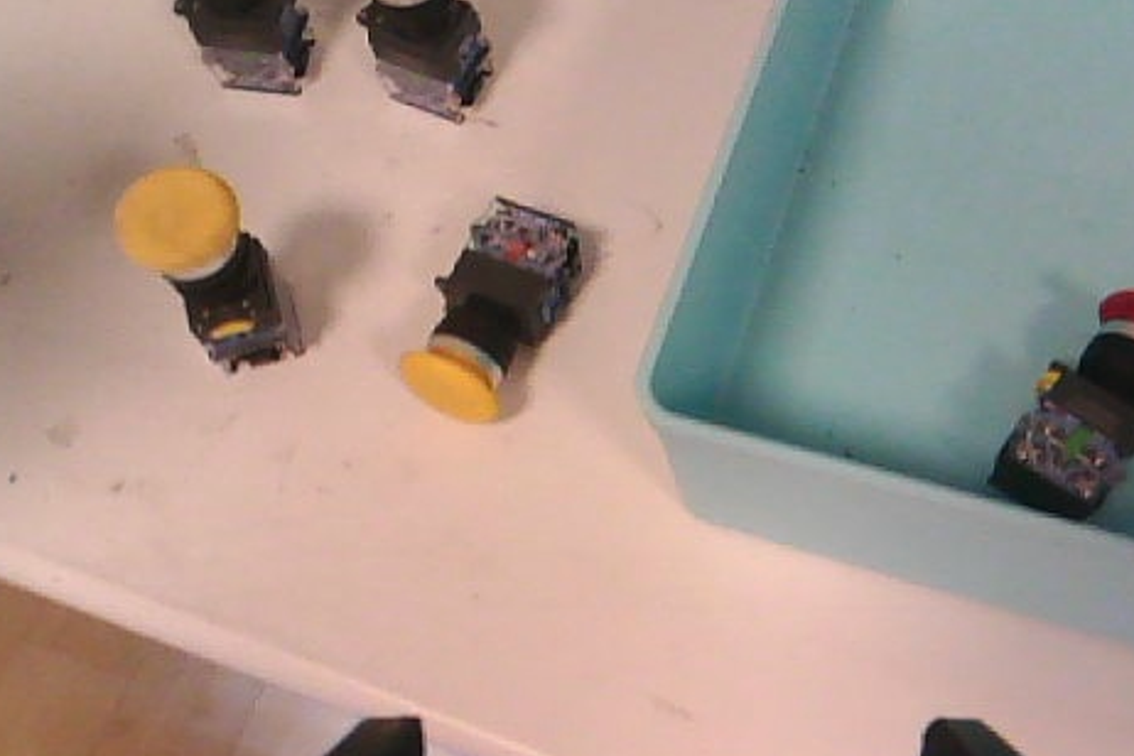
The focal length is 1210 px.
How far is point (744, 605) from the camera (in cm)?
41.2
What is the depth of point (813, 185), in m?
0.460
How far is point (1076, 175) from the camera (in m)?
0.458
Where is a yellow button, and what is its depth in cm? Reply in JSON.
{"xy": [175, 217], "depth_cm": 38.5}
